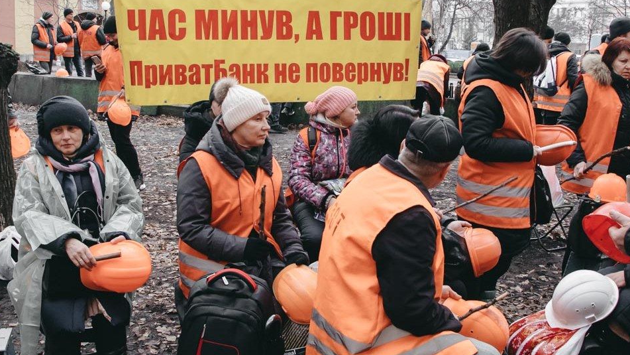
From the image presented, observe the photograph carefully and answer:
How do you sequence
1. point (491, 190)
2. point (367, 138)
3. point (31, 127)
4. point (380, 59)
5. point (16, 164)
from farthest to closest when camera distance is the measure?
point (31, 127), point (16, 164), point (380, 59), point (491, 190), point (367, 138)

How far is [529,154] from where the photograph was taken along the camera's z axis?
428 cm

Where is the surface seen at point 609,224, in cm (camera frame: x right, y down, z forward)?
(158, 25, 364)

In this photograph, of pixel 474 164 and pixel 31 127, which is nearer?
pixel 474 164

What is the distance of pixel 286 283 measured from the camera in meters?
3.58

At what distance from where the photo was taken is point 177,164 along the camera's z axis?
10.1 meters

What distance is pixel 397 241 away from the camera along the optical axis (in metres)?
2.59

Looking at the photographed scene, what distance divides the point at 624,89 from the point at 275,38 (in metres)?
2.82

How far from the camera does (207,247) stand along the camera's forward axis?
12.1 feet

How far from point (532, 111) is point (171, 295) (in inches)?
120

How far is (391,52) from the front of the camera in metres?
5.74

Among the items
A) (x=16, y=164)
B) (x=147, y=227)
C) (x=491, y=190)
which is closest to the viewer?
(x=491, y=190)

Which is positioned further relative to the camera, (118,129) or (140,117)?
(140,117)

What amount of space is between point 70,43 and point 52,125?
17966 millimetres

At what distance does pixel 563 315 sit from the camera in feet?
11.3

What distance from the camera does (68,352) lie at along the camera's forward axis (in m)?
3.76

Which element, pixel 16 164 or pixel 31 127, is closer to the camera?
pixel 16 164

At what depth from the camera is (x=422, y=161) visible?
111 inches

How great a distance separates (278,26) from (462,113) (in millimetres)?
1798

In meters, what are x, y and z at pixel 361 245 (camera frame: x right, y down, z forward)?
(0.18, 0.26, 2.63)

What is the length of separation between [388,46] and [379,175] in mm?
3151

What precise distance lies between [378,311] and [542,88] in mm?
7314

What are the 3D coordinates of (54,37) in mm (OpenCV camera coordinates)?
(-8305, -4470, 22334)
